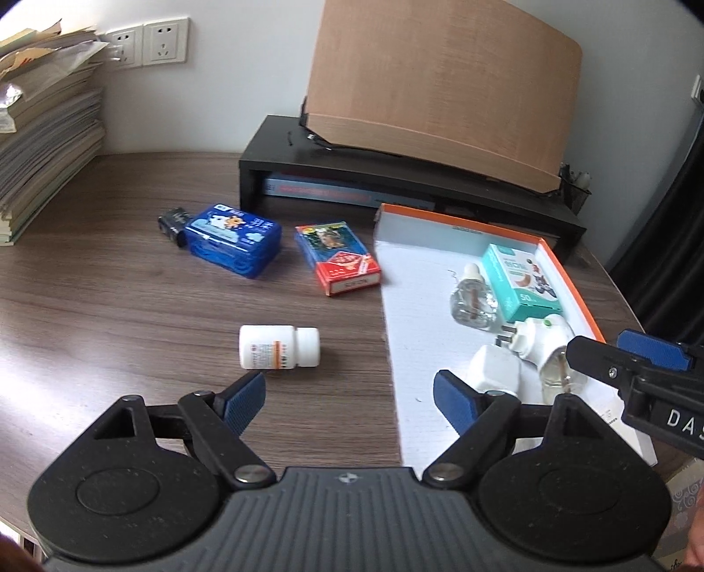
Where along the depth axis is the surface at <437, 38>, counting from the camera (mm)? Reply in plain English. The distance from the camera to the surface at <437, 38> is 303 millimeters.
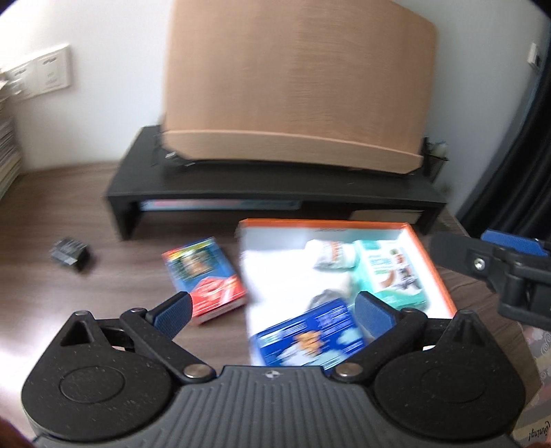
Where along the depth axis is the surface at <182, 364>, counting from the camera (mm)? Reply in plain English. The distance from the camera to the surface at <182, 364> is 63 millimeters.
